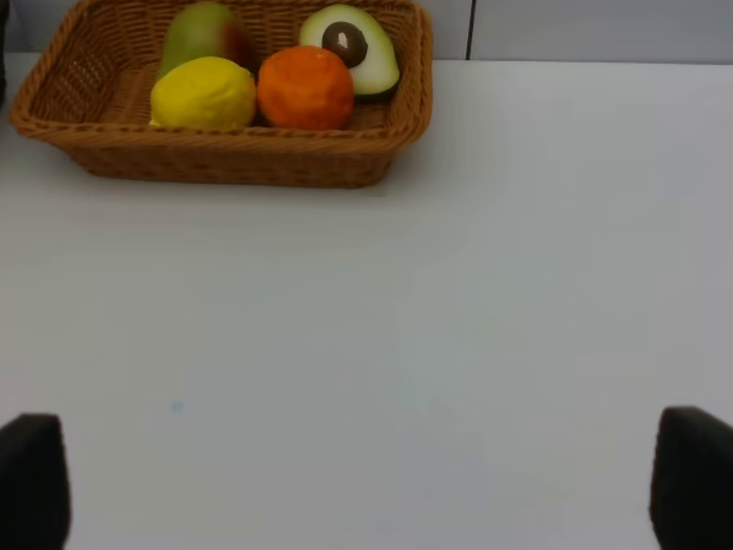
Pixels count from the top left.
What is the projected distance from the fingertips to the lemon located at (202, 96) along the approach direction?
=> around 43.3 centimetres
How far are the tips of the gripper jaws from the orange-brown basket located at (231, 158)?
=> around 42.9 centimetres
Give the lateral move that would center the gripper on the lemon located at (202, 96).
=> 10.1 centimetres left
